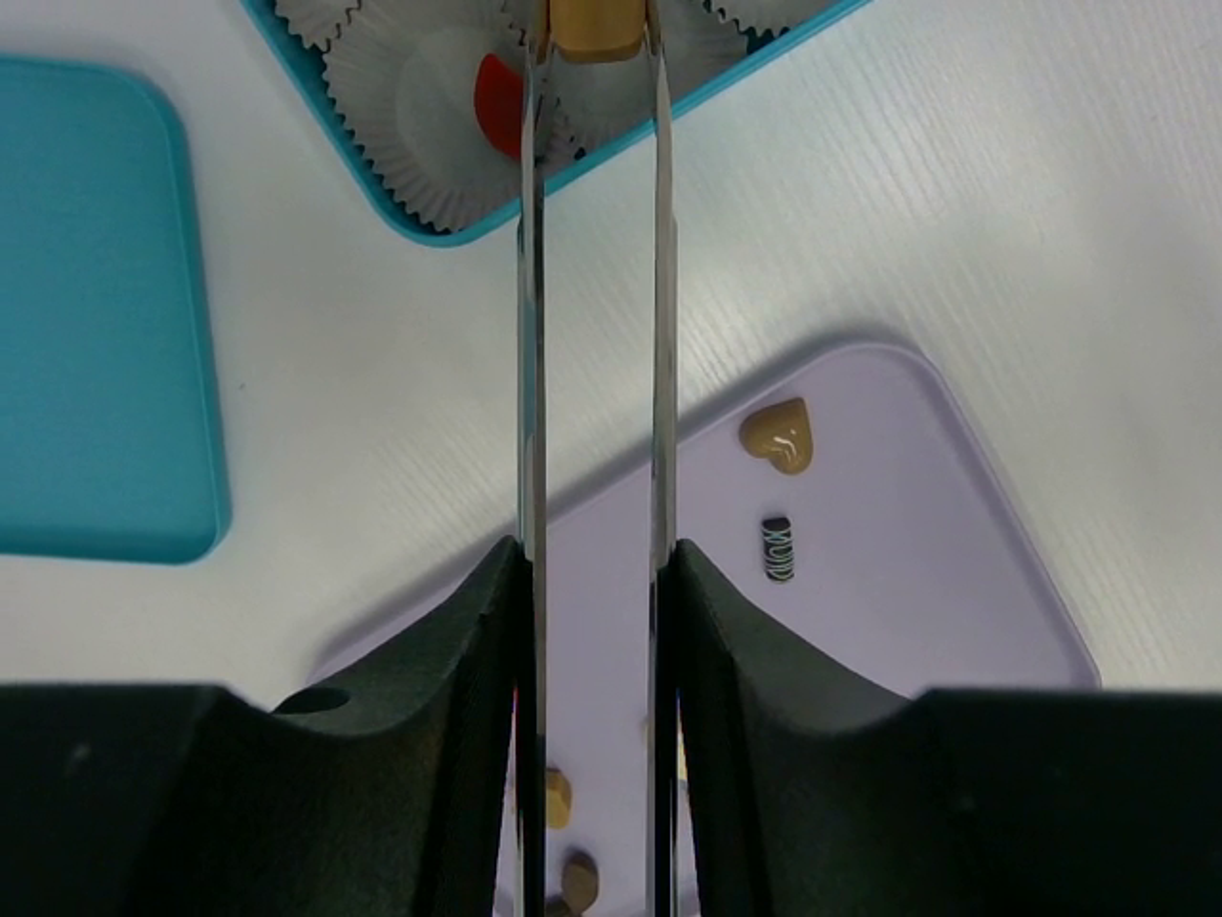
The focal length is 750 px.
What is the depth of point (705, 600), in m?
0.108
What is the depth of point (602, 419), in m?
0.293
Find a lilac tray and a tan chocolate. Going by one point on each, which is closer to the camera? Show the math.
Lilac tray: at (923, 587), depth ≈ 31.5 cm
Tan chocolate: at (774, 434), depth ≈ 28.2 cm
Comparison: 28.2 < 31.5
Closer: tan chocolate
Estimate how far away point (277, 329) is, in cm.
28.2
